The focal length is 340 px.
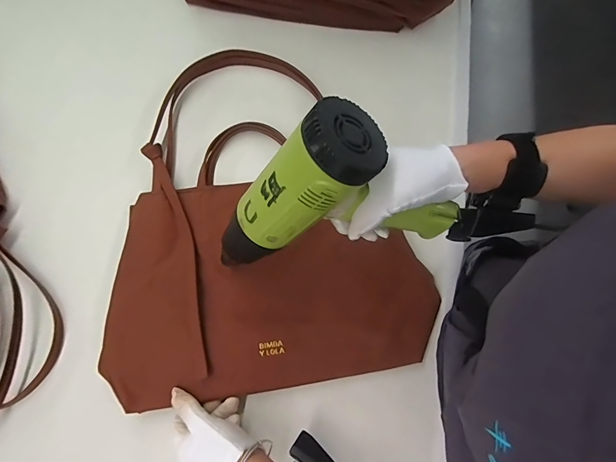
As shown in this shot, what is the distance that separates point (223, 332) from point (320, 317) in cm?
12.8

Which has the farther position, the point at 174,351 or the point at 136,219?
the point at 136,219

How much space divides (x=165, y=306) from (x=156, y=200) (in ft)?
0.52

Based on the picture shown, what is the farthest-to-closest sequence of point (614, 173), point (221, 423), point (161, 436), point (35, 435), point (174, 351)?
point (161, 436), point (35, 435), point (174, 351), point (221, 423), point (614, 173)

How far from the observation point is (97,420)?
530 millimetres

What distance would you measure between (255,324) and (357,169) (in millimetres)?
286

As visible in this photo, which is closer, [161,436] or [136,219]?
[136,219]

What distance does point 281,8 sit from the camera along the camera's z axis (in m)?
0.59

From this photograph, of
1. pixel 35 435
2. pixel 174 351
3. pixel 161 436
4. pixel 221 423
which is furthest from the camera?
pixel 161 436

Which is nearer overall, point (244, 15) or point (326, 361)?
point (326, 361)

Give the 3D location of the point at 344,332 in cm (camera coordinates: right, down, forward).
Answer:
(4.9, 13.3, 44.9)

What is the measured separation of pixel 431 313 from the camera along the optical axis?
44.9cm

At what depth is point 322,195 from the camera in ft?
0.87

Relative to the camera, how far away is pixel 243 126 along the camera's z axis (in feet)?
1.73

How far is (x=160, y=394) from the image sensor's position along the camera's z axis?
420 mm

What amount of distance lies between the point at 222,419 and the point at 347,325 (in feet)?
0.61

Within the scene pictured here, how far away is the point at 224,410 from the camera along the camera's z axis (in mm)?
422

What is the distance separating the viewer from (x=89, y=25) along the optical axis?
0.62m

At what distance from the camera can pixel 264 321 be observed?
451 millimetres

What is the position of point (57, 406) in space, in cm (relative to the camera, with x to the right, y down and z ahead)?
(-37.6, 26.5, 51.4)

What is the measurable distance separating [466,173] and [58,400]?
0.64m

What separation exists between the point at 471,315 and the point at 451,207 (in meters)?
0.16

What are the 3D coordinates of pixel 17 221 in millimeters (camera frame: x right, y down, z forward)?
(-430, -14, 506)
